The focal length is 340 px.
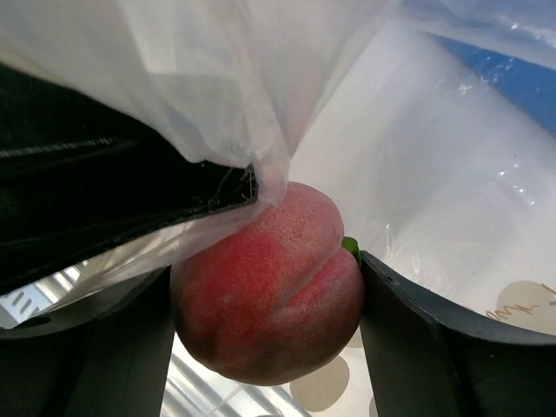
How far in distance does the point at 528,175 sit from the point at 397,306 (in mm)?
245

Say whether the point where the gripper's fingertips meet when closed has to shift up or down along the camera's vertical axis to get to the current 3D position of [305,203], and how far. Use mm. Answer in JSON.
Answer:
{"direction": "up", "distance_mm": 23}

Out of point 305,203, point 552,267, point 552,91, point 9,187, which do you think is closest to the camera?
point 9,187

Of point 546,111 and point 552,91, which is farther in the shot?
point 546,111

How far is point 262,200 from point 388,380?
0.222 feet

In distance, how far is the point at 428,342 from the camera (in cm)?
7.7

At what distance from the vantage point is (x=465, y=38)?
272 millimetres

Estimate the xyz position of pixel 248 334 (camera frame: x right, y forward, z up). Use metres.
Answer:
(-0.008, 0.095, -0.035)

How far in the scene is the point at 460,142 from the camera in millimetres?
275

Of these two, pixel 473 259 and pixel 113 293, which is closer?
pixel 113 293

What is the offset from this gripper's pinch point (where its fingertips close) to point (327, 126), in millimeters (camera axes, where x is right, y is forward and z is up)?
(46, 141, 92)

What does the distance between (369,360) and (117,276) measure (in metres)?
0.092

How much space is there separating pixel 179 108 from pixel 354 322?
0.280 ft

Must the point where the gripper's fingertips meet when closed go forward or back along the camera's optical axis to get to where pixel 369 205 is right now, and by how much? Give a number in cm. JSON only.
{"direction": "forward", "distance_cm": 13.5}

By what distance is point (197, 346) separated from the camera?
4.02 inches

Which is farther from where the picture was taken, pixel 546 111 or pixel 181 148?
pixel 546 111

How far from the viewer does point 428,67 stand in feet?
0.914

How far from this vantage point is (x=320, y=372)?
0.947 feet

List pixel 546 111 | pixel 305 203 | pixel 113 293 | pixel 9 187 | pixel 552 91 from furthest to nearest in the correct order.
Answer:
pixel 546 111
pixel 552 91
pixel 305 203
pixel 113 293
pixel 9 187

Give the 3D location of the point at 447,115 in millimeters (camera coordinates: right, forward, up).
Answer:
(139, 276, 78)

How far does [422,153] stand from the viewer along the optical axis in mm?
279

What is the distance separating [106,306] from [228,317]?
3.2 centimetres

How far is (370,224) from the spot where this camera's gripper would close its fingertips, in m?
0.157

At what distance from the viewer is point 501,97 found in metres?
0.271

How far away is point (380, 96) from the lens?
0.931ft

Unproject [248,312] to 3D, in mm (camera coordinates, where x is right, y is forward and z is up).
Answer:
(-8, 95, -28)

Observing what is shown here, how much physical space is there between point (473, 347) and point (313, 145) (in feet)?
0.801
